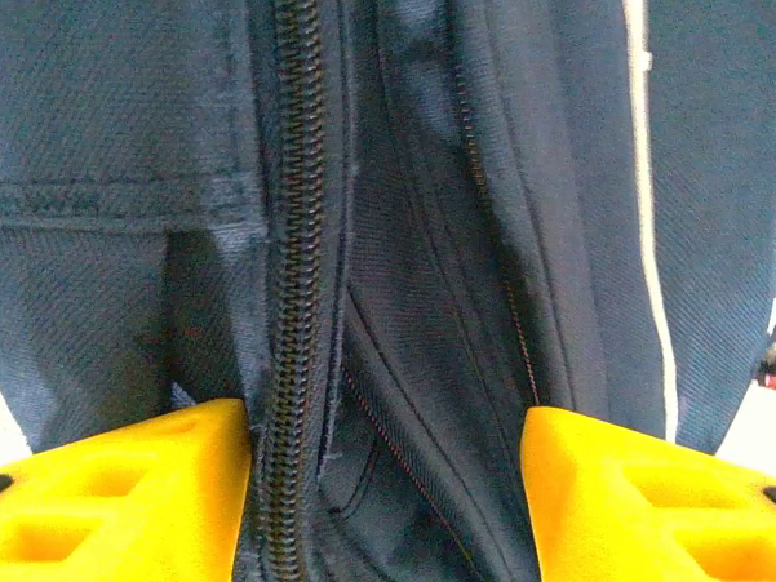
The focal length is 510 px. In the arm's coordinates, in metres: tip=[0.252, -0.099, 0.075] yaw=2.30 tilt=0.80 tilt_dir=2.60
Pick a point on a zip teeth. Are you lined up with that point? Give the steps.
Zip teeth: pixel (296, 225)
Spot straight below the gripper: (346, 406)
Offset right in the picture ≈ -0.017 m
Offset up in the picture ≈ 0.042 m
Picture right, in the arm's axes = (cos(yaw), sin(yaw)) = (cos(2.30), sin(2.30)) = (-0.666, 0.746)
Picture up, in the arm's axes = (-sin(yaw), cos(yaw)) = (-0.746, -0.666)
Move = offset right × picture right + offset up × picture up = -0.017 × (-0.666, 0.746) + 0.042 × (-0.746, -0.666) = (-0.020, -0.041) m
New position = tip + move = (0.252, -0.099) + (-0.020, -0.041) = (0.232, -0.140) m
Length of the move = √((-0.020)² + (-0.041)²) = 0.046 m
Lined up (within 0.02 m)? 0.046 ≥ 0.02, so no
